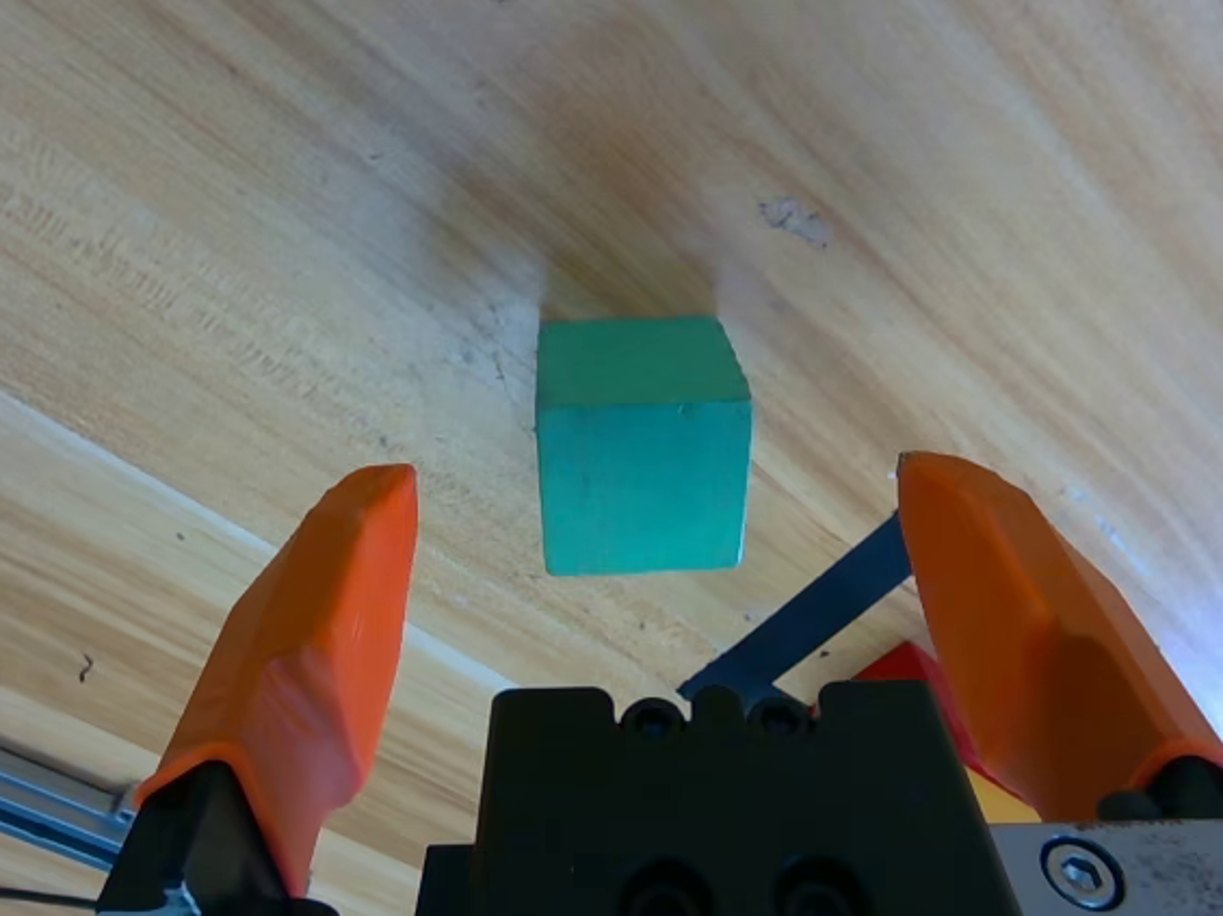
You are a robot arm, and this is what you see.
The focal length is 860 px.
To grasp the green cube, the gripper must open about 4.0 cm.
